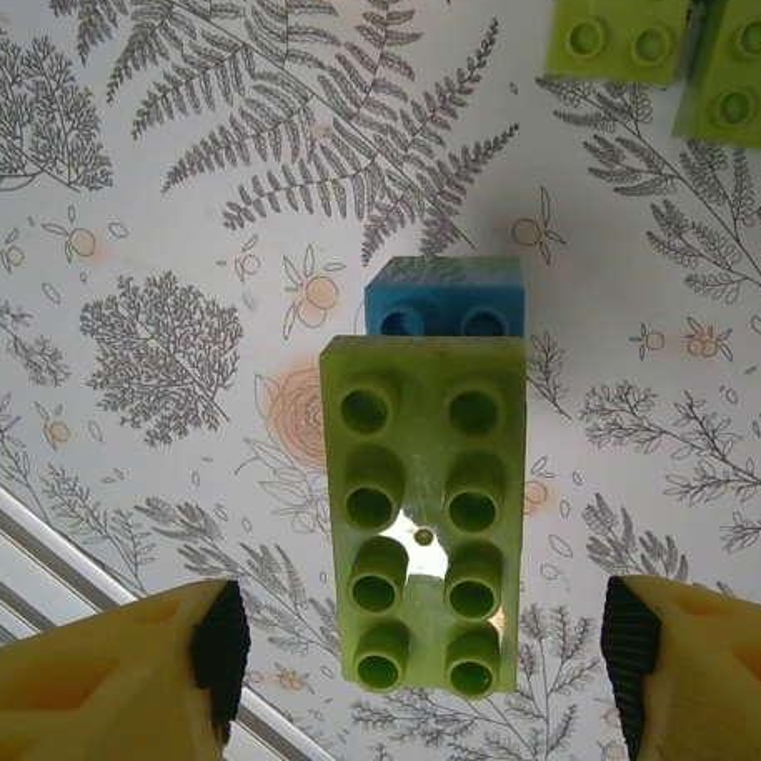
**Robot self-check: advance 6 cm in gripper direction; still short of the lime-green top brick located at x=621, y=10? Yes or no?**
yes

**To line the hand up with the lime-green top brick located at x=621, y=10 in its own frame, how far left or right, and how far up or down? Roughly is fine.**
right by 5 cm and up by 8 cm

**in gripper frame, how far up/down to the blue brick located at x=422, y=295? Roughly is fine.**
up by 3 cm

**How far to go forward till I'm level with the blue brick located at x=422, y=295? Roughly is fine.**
5 cm

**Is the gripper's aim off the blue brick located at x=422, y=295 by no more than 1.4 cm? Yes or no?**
no

